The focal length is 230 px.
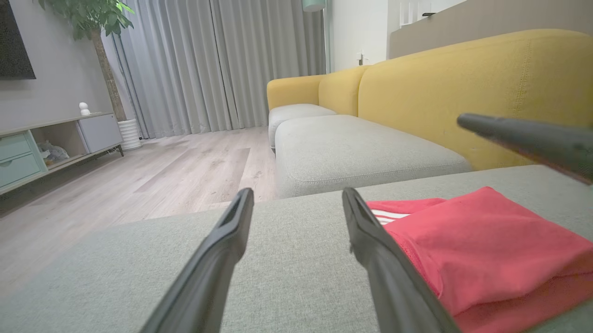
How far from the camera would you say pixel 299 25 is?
3167mm

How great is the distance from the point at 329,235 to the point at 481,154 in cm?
63.5

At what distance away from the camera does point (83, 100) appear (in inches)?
92.57

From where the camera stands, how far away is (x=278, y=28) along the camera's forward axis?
3.15m

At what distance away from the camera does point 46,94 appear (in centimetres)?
192.9

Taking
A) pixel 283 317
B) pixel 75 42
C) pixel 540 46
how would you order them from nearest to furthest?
pixel 283 317
pixel 540 46
pixel 75 42

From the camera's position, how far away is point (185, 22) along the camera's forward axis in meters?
3.00

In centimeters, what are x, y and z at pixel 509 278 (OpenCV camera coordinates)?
(17.2, 8.3, 17.3)

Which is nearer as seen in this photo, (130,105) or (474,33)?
(474,33)

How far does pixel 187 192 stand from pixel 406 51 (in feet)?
5.54

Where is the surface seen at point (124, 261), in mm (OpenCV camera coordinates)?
(-231, 115, 294)

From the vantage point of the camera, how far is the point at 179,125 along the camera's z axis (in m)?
3.45

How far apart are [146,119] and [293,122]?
305.6cm

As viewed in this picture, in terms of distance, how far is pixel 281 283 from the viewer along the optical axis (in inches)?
9.00

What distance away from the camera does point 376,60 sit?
6.016 ft

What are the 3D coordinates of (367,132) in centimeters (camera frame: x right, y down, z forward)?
(27.8, -17.3, 88.5)

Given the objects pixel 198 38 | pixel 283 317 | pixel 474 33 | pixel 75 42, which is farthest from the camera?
pixel 198 38

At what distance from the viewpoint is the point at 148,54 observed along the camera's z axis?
3.08 metres

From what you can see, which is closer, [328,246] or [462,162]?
[328,246]

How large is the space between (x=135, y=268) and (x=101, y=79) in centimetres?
349.2

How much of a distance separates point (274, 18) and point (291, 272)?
3.69 meters

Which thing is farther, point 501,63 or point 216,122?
point 216,122

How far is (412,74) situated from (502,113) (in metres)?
0.46
